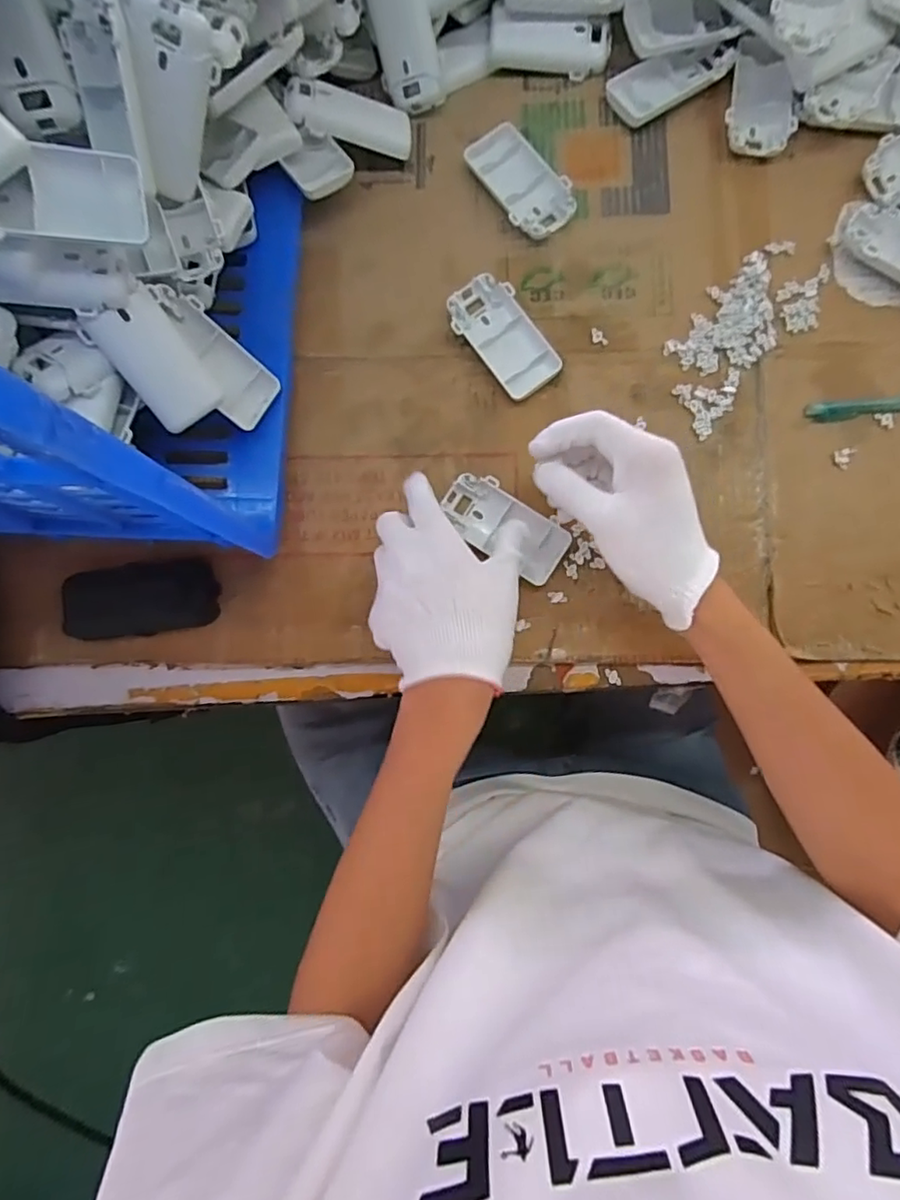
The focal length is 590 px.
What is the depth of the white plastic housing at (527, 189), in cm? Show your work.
Opposite edges: (488, 132), (561, 228)
Actual size ≈ 9.5 cm
Size in the image = √((561 − 488)² + (228 − 132)²) = 121 px
Distance from the camera = focal length × actual size / size in the image = 590 × 9.5 / 121 = 46.3 cm
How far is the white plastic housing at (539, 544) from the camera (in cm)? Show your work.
Opposite edges: (447, 491), (559, 564)
Actual size ≈ 9.9 cm
Size in the image = √((559 − 447)² + (564 − 491)²) = 134 px
Distance from the camera = focal length × actual size / size in the image = 590 × 9.9 / 134 = 43.6 cm
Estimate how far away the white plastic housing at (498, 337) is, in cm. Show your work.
Opposite edges: (464, 285), (541, 388)
Actual size ≈ 9.8 cm
Size in the image = √((541 − 464)² + (388 − 285)²) = 129 px
Distance from the camera = focal length × actual size / size in the image = 590 × 9.8 / 129 = 44.8 cm
